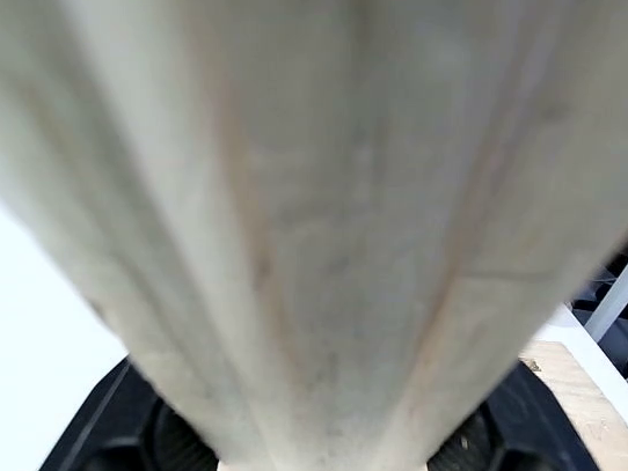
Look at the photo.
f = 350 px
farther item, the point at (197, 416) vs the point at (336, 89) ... point at (197, 416)
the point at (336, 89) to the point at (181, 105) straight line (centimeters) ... 1.6
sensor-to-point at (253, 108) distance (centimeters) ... 3.7
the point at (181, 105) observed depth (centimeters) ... 3.8
